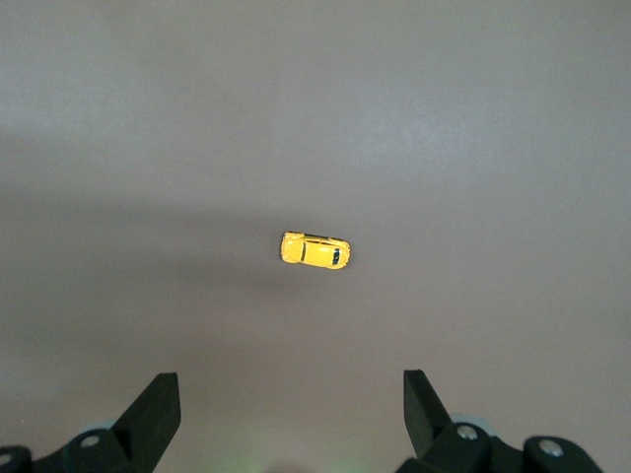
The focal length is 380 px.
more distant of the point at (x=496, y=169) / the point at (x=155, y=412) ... the point at (x=496, y=169)
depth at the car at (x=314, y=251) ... 57 centimeters
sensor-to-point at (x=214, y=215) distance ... 61 centimeters
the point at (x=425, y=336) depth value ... 62 centimeters
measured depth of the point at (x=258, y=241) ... 62 centimeters
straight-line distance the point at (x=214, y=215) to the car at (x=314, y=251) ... 18 centimeters
